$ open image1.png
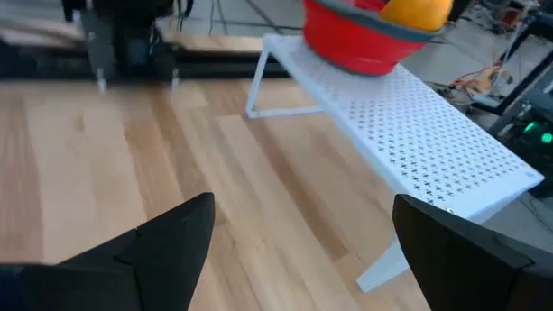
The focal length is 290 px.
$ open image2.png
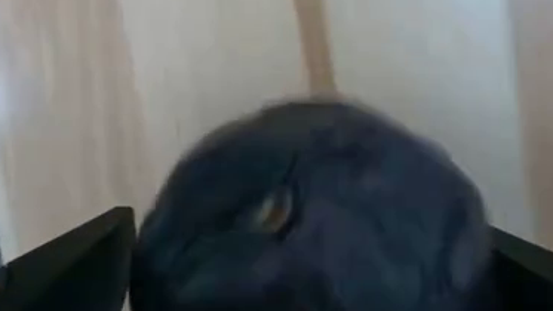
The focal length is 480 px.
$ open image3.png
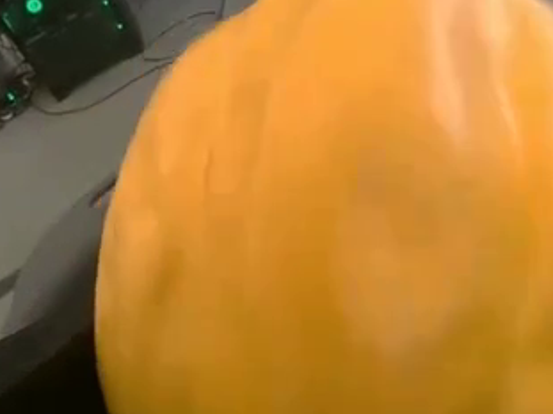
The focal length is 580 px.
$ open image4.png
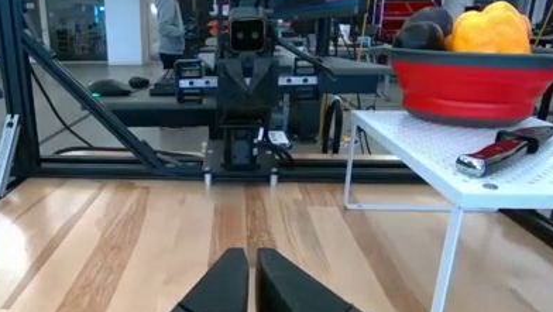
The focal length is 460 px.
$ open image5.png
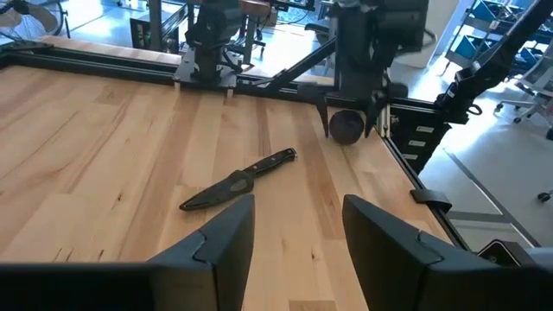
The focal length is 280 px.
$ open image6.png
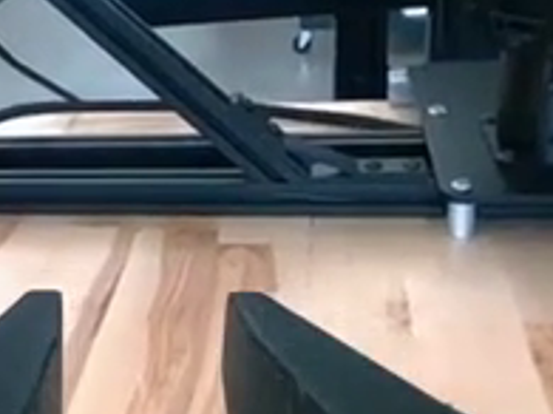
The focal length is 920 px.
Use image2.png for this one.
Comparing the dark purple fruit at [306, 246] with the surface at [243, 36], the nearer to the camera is the dark purple fruit at [306, 246].
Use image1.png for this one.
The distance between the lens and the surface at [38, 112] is 0.36 m.
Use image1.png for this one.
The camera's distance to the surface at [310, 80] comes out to 0.34 m.
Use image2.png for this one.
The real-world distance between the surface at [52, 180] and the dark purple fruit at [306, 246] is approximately 0.08 m.
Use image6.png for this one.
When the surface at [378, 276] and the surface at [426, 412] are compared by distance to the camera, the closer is the surface at [426, 412].
